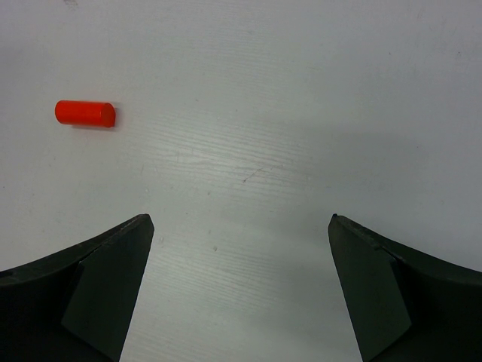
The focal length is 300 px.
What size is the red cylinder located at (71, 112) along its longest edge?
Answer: 5 cm
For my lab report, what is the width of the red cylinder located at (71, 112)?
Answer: 2 cm
